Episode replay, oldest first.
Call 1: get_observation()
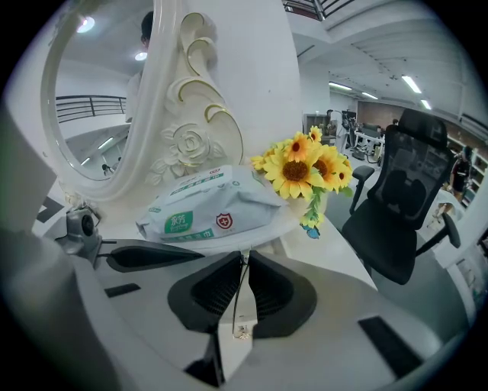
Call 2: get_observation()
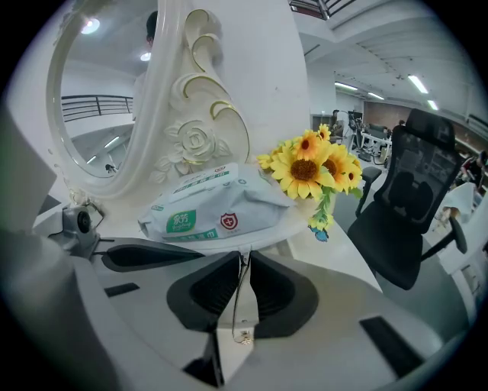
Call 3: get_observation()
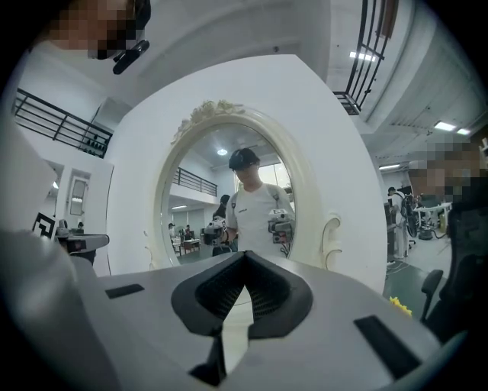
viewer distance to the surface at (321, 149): 25 centimeters
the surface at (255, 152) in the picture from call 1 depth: 24 centimeters
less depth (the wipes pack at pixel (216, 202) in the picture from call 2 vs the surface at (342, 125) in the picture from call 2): the wipes pack at pixel (216, 202) in the picture from call 2
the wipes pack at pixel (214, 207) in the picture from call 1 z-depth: 12 centimeters
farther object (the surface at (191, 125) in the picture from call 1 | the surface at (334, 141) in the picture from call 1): the surface at (334, 141) in the picture from call 1
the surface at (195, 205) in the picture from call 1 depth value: 12 centimeters
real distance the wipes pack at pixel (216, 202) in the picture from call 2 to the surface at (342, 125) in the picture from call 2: 370 centimeters
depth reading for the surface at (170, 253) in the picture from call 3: 33 centimeters
